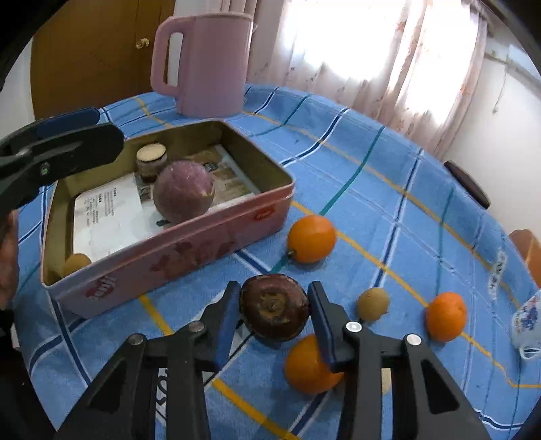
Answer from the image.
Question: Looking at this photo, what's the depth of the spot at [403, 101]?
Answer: The spot at [403, 101] sits about 1.039 m away.

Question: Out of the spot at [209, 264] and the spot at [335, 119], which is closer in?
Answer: The spot at [209, 264], by the look of it.

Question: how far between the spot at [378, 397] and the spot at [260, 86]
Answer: About 0.518 m.

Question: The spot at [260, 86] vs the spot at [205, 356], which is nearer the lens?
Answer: The spot at [205, 356], I think.

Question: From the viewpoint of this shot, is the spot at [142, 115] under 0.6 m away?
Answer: Yes

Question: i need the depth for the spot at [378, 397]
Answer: Roughly 0.040 m from the viewpoint.

